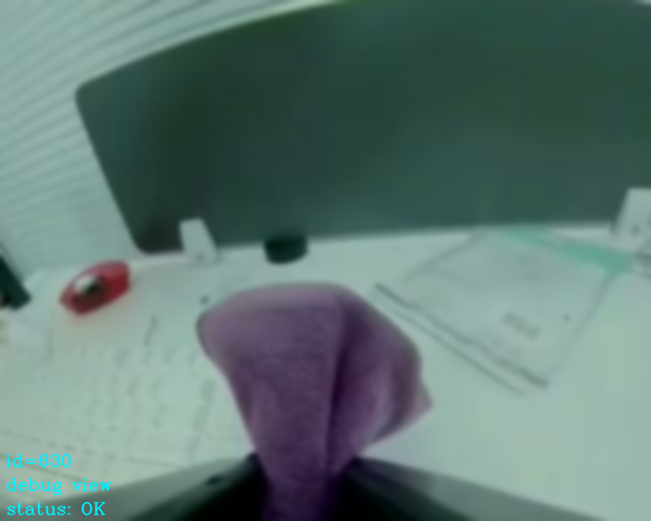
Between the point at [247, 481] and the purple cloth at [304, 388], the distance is 3.2 centimetres.
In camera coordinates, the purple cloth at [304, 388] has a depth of 10.1 centimetres.
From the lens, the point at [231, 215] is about 41.0 centimetres away.
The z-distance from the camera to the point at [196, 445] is 18.0 centimetres.
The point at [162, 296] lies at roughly 38.3 centimetres from the camera.
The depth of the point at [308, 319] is 11.2 centimetres.
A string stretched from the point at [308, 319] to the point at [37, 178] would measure 62.4 centimetres.
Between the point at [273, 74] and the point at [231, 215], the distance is 17.2 centimetres.
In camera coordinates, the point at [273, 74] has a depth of 31.9 centimetres.
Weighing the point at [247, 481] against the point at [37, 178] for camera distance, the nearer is the point at [247, 481].
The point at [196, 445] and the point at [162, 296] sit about 24.5 centimetres from each other.
